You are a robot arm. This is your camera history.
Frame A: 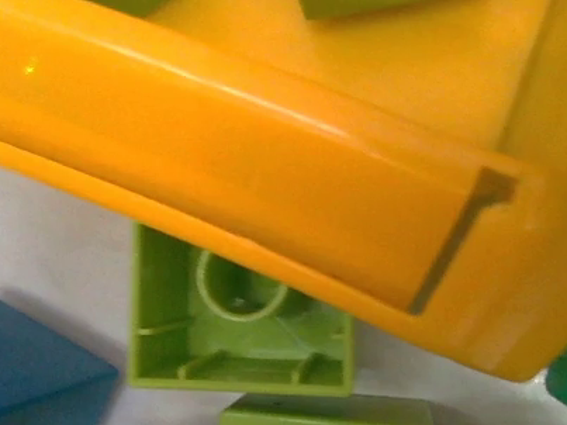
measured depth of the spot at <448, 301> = 5.6 centimetres.
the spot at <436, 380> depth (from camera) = 9.1 centimetres.
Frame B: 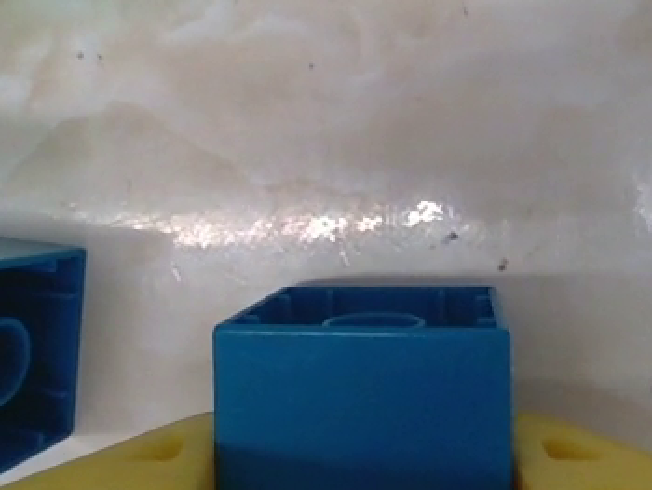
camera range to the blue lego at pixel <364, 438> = 7.9 centimetres.
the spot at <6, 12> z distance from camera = 12.4 centimetres.
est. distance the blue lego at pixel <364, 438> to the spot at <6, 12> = 9.5 centimetres.
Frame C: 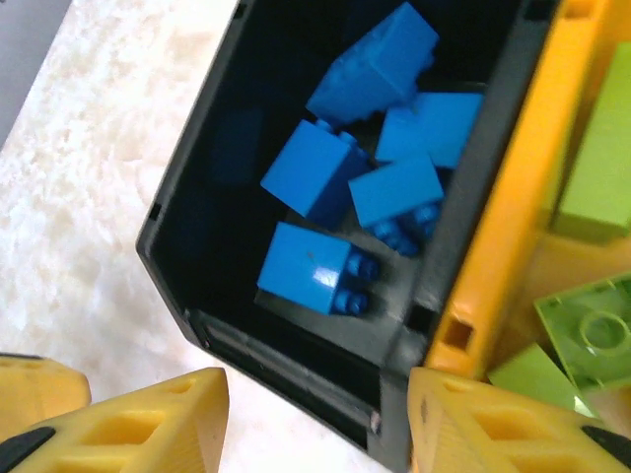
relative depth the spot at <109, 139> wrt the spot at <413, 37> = 16.8 centimetres.
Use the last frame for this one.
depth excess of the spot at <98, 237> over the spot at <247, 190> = 11.0 centimetres.
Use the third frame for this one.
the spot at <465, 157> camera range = 10.3 centimetres.
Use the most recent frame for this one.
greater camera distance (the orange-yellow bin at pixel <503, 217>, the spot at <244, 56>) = The spot at <244, 56>.
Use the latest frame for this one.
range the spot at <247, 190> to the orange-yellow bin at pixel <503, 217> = 12.2 centimetres.
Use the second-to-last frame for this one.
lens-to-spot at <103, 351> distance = 12.3 centimetres.
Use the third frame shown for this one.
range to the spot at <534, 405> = 7.0 centimetres.
